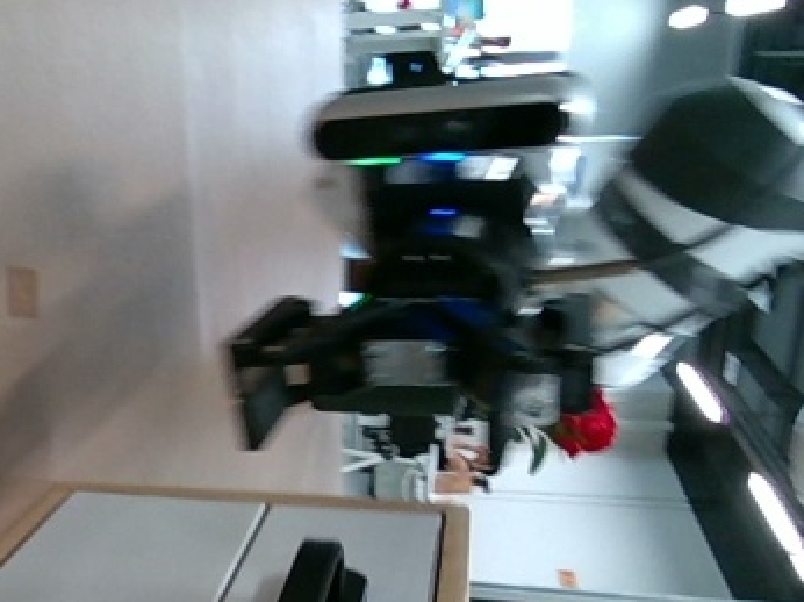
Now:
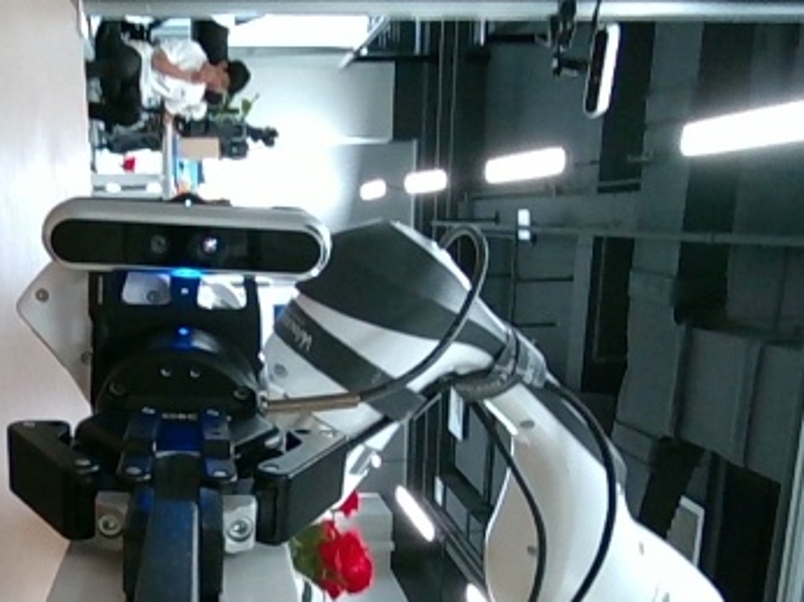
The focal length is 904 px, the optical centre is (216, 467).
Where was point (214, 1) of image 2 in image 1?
out of view
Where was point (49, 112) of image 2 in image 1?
out of view
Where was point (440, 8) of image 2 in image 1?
out of view
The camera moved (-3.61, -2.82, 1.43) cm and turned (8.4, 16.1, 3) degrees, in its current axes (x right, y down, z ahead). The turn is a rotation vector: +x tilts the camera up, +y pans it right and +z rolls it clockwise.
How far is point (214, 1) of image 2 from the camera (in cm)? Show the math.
Match in image 1: out of view, so can't triangulate
Depth by eye ≈ 123.0 cm
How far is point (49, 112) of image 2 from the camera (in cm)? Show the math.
Match in image 1: out of view, so can't triangulate
Depth by eye ≈ 105.4 cm
